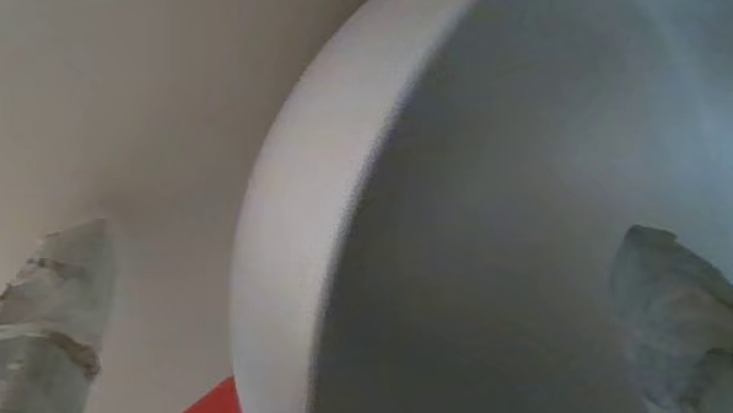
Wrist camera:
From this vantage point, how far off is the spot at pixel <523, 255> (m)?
About 0.164 meters from the camera.

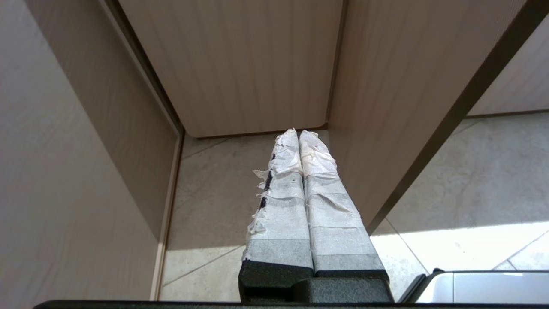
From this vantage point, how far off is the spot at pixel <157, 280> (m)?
About 0.667 meters from the camera.

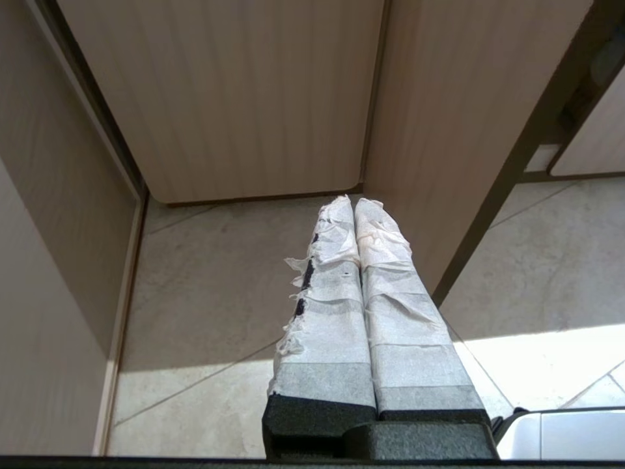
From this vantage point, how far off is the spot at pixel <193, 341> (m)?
About 0.760 meters from the camera.

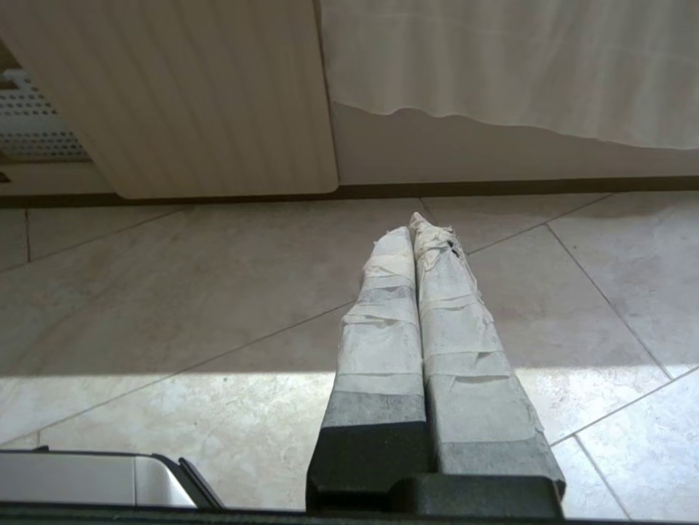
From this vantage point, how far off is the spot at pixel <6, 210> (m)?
About 0.986 meters from the camera.

